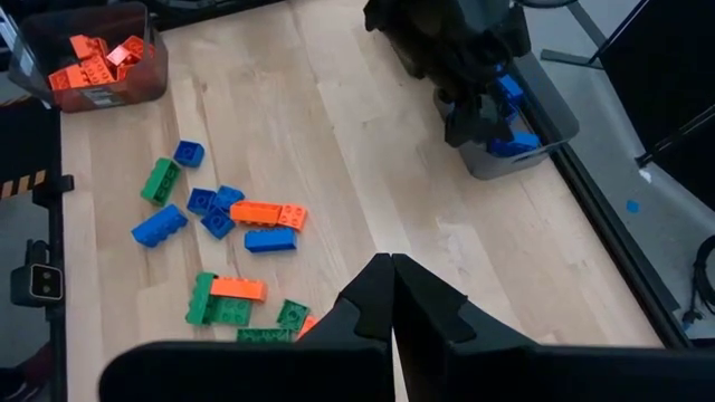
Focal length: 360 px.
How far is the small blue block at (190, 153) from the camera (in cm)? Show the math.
Physical span ≈ 4.1 cm
Opposite edges: (176, 150), (202, 157)
Span in pixels = sqrt((202 - 176)^2 + (157 - 150)^2) = 27 px
Distance from the camera = focal length * physical span / span in pixels = 360 * 4.1 / 27 = 54.7 cm
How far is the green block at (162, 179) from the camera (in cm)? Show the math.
Physical span ≈ 6.8 cm
Opposite edges: (151, 203), (172, 161)
Span in pixels = sqrt((172 - 151)^2 + (203 - 161)^2) = 47 px
Distance from the camera = focal length * physical span / span in pixels = 360 * 6.8 / 47 = 52.1 cm
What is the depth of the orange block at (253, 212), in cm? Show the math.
Physical span ≈ 6.9 cm
Opposite edges: (230, 209), (279, 216)
Span in pixels = sqrt((279 - 230)^2 + (216 - 209)^2) = 49 px
Distance from the camera = focal length * physical span / span in pixels = 360 * 6.9 / 49 = 50.7 cm
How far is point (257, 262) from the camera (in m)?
0.496
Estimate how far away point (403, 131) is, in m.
0.573
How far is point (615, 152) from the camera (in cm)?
147.4
